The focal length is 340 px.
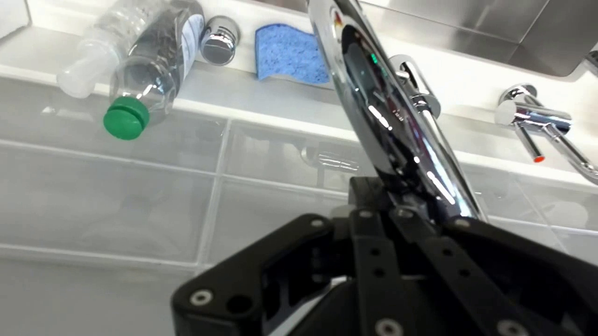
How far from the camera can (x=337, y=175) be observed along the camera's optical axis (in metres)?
0.399

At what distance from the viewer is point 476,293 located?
0.079m

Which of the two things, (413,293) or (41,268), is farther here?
(41,268)

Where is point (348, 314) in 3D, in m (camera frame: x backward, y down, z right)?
(-0.082, 0.035, 0.011)

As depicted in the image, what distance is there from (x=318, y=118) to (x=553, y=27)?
0.463 m

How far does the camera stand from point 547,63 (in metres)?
0.573

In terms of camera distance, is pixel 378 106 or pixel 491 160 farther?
pixel 491 160

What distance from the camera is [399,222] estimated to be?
0.123m

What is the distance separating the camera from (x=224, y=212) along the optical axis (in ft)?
1.058

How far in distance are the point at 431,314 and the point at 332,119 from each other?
0.384 m

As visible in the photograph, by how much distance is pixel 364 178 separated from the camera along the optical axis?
163 mm

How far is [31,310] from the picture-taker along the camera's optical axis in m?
0.226

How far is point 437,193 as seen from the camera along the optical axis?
0.474 ft

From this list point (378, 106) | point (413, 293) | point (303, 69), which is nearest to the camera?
point (413, 293)

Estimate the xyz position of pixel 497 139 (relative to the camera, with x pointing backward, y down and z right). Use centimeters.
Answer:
(-52.7, -4.6, 30.2)

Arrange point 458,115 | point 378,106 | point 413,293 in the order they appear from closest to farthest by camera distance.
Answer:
point 413,293 → point 378,106 → point 458,115

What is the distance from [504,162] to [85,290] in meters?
0.516

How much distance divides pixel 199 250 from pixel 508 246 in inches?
9.39

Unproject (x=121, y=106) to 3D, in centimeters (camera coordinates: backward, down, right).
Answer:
(-27.0, -5.0, -14.2)

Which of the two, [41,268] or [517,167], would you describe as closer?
[41,268]

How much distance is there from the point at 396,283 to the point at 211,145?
32.4 cm

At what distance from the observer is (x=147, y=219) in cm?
29.6

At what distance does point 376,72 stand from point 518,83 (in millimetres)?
482
